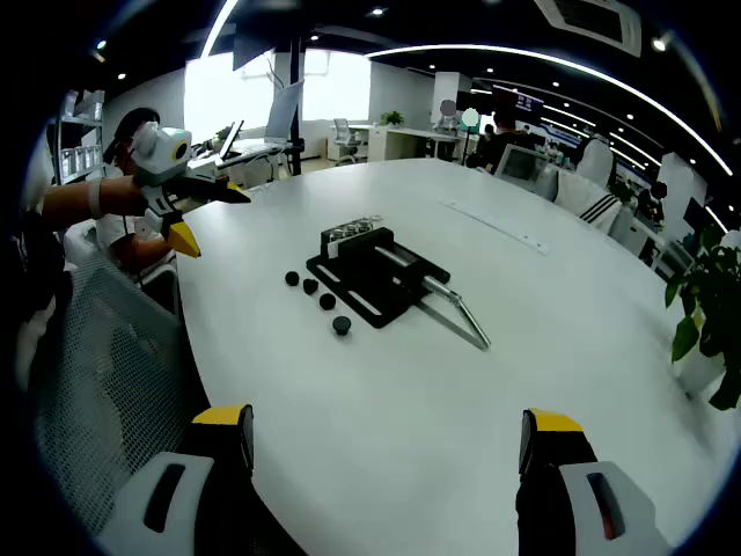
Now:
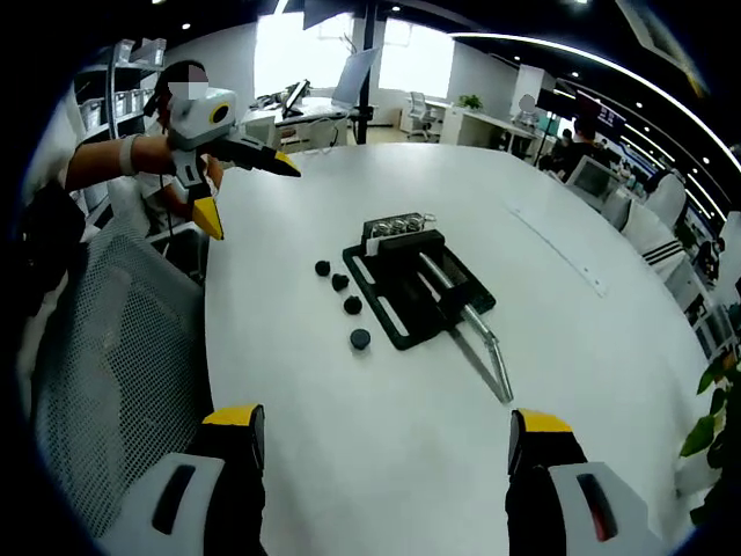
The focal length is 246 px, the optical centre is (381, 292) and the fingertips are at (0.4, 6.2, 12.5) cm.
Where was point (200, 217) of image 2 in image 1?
[178, 238]
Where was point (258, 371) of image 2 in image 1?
[247, 378]
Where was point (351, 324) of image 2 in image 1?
[330, 316]
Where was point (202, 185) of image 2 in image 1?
[174, 213]
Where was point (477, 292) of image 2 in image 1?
[432, 271]
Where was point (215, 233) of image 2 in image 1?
[193, 251]
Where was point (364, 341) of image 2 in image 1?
[346, 325]
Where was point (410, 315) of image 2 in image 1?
[379, 299]
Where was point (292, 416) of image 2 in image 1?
[285, 416]
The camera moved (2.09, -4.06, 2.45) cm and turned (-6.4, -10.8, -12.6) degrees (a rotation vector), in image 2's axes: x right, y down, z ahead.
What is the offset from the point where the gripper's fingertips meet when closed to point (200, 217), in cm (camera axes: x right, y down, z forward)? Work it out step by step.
In image 1: (178, 238)
Lens distortion: too large to triangulate
Estimated depth ≈ 18.1 cm
Right of the camera ≈ -17.4 cm
Down from the camera ≈ -7.3 cm
From the fingertips = (right, down, depth) - fingertips = (-17.4, -7.3, 18.1) - (0.4, 6.2, 12.5) = (-17.8, -13.5, 5.6) cm
Would closing now pinch that exact spot? no
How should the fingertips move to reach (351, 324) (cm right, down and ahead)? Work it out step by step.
In image 1: (330, 316)
Lens distortion: small
Corrected for the turn = (330, 316) rotated by (6.4, 10.8, 12.6) degrees = (376, 282)
Disparity in y = 282 - 324 = -42 px
Pixels from centre = 282 - 292 = -10 px
Depth = (focal length · move down - pixels from centre · move ahead) / disparity = (246 · (-4.06) - (-10) · 2.45) / (-42) = (-998.76 - (-24.5)) / (-42) = -974.26 / (-42) = 23.2 cm
Right of the camera = (x - centre x) · depth / focal length = (351 - 381) · 23.2 / 246 = -2.8 cm
Down from the camera = (y - centre y) · depth / focal length = (324 - 292) · 23.2 / 246 = 3.0 cm
From the fingertips = (right, down, depth) - fingertips = (-2.8, 3.0, 23.2) - (0.4, 6.2, 12.5) = (-3.2, -3.2, 10.7) cm
Would closing now pinch that exact spot? no
